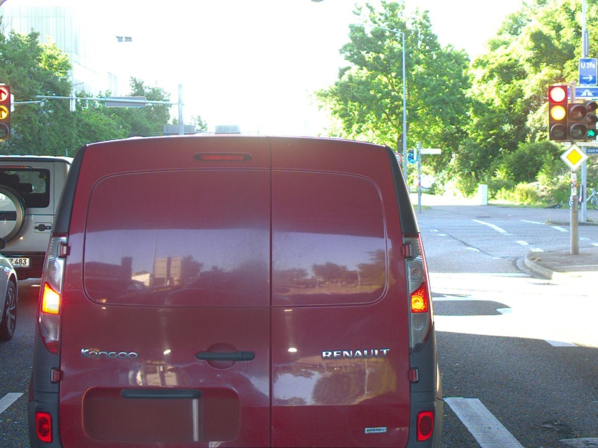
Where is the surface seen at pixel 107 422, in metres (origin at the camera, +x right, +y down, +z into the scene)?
(-0.76, 0.78, 5.10)

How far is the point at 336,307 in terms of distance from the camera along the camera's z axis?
201 inches

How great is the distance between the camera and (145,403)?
16.6 ft

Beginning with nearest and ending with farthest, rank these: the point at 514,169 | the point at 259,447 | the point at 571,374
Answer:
the point at 259,447
the point at 571,374
the point at 514,169

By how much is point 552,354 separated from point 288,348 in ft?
24.5

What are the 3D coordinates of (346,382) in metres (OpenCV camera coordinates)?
(0.19, 0.63, 5.10)

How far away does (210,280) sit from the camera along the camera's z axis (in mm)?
5060

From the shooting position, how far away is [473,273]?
22951 millimetres

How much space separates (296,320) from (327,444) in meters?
0.52

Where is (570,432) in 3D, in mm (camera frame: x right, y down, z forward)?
(1757, 1345, 8304)

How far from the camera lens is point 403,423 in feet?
16.7

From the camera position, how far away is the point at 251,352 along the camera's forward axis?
5077mm

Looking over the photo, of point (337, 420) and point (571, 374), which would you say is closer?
point (337, 420)

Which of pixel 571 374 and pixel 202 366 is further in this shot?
pixel 571 374

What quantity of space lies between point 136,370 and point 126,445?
11.8 inches

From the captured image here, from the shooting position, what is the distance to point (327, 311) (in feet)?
16.7

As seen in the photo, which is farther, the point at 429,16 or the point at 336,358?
the point at 429,16

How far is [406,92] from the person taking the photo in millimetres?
75462

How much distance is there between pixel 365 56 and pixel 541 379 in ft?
210

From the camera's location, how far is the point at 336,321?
5096mm

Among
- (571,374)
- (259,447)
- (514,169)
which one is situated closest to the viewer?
(259,447)

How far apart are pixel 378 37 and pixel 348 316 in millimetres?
68528

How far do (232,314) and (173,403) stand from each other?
42 cm
